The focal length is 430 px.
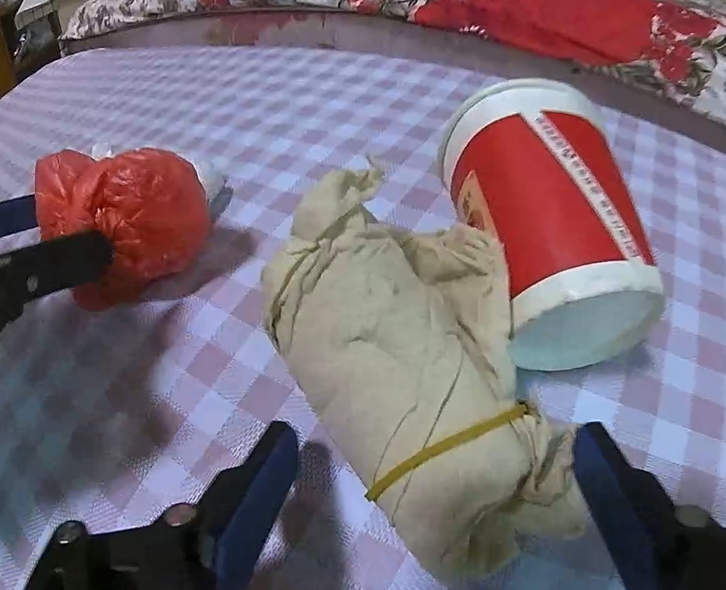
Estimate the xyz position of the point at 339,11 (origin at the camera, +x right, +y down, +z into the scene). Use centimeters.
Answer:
(-3.5, -28.3, 36.3)

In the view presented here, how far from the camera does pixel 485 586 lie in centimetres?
9.4

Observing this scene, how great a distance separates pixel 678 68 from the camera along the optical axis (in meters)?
0.23

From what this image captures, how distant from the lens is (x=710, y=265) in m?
0.15

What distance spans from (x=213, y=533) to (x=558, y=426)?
10.5cm

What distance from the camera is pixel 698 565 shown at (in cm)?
4.3

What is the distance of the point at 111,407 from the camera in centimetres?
14.7

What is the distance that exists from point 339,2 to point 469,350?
387 millimetres

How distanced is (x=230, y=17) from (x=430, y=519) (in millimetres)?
553

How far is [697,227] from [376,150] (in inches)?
7.14

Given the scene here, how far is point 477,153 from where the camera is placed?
0.13 m

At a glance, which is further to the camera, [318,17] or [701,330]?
[318,17]

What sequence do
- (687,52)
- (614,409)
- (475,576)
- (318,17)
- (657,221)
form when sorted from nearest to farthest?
(475,576) < (614,409) < (657,221) < (687,52) < (318,17)

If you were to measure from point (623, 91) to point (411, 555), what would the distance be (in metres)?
0.34

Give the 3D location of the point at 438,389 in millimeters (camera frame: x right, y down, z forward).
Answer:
(17, 22, 97)

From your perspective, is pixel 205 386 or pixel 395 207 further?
pixel 395 207

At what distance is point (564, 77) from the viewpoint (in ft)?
0.94

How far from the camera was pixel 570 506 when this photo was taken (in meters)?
0.09

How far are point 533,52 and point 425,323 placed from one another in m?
0.30

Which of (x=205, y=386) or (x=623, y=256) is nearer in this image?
(x=623, y=256)

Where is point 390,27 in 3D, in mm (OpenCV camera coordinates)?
(16, -250, 345)

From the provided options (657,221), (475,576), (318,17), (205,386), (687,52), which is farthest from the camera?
(318,17)

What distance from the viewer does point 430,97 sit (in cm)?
27.5
